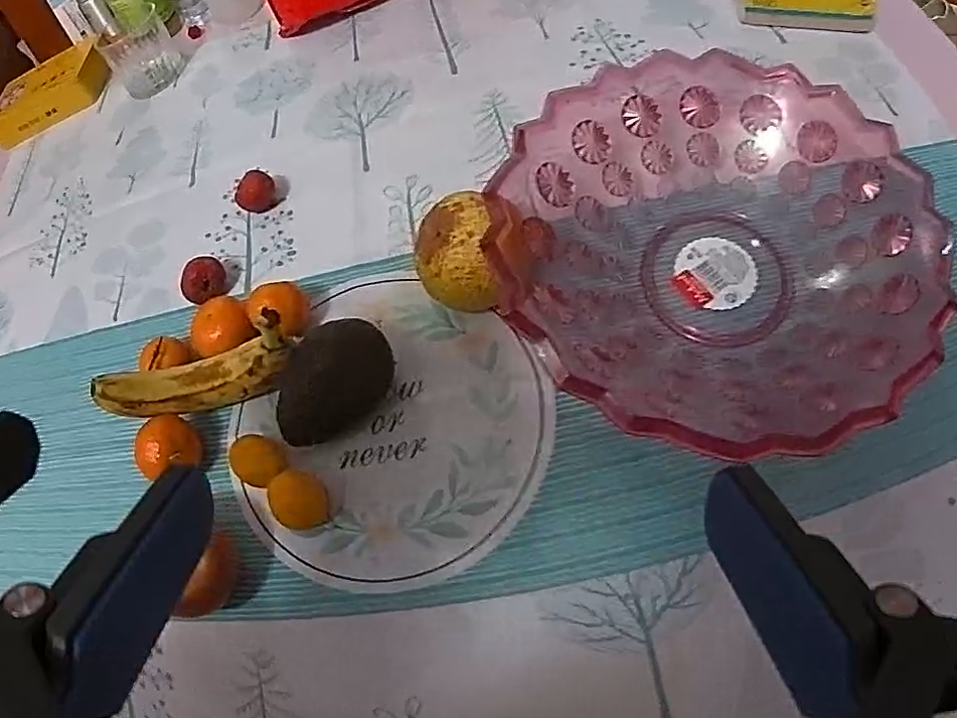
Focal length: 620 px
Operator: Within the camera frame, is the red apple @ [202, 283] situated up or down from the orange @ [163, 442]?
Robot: up
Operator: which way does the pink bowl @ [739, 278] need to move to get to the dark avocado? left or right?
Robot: left
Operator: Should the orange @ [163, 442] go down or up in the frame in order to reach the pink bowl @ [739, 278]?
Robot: up
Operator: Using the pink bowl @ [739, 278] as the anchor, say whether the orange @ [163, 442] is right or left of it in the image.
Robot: left
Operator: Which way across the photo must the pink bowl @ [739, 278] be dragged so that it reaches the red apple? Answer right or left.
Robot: left
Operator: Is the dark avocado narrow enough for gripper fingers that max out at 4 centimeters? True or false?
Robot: false
